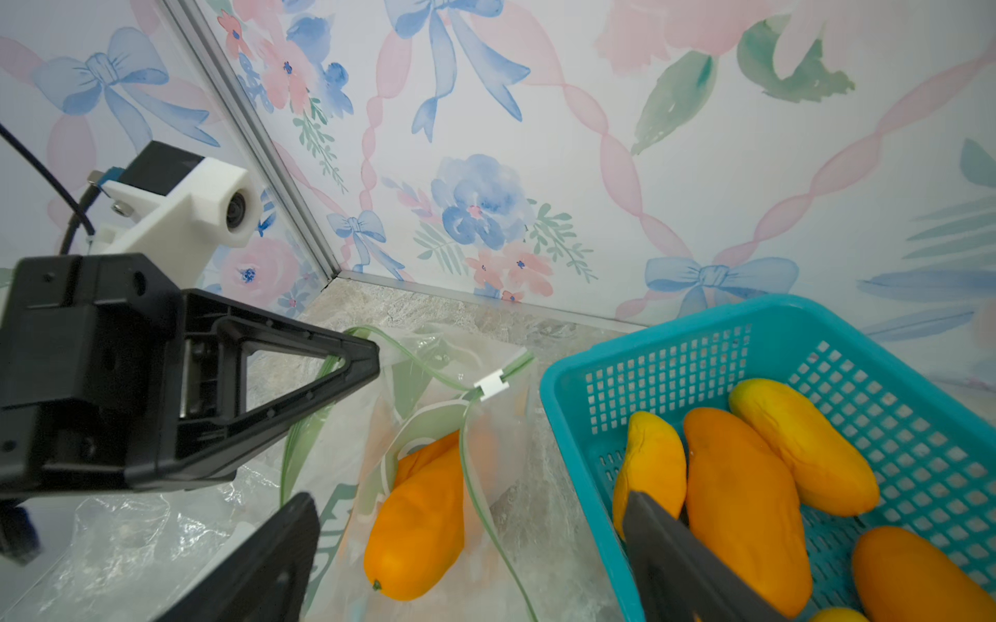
The distance from the gripper fingertips to the yellow fruit at (831, 471) is what? Roughly is fine. Say it as you would aloud. -> Thirty-four centimetres
how far left or right do the fingers have to go to be in line with the teal basket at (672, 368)
Roughly is fine. Say it as you would aloud. -> Twenty centimetres right
Tell me the sideways offset of the yellow mango at (742, 502) relative to the end effector. Roughly is fine. Say it as you would aloud. -> Twenty-one centimetres right
